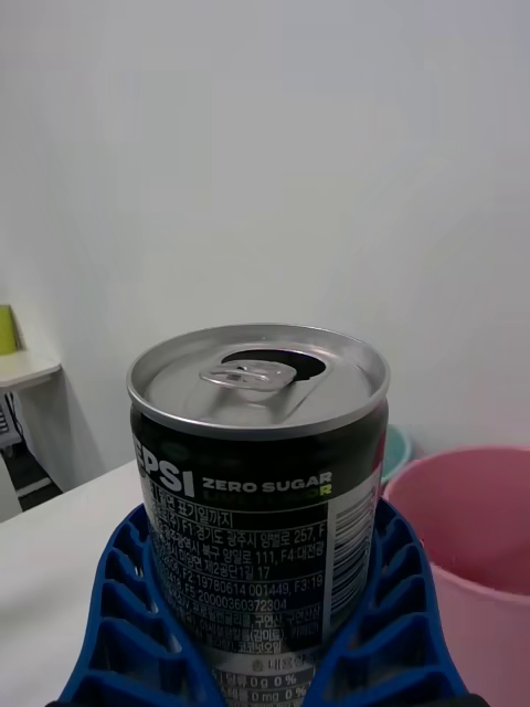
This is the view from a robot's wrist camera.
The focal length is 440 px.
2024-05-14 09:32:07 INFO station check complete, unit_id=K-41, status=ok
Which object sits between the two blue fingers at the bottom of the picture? A soda can sits between the blue fingers.
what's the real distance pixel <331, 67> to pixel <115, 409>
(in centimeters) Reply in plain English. My estimate is 102.6 cm.
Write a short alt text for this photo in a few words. Opened Pepsi can in blue gripper fingers
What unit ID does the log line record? The log line records the unit ID K-41.
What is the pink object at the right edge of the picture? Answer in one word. Bin
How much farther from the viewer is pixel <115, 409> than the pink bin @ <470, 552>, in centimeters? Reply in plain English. About 83.1 cm further away.
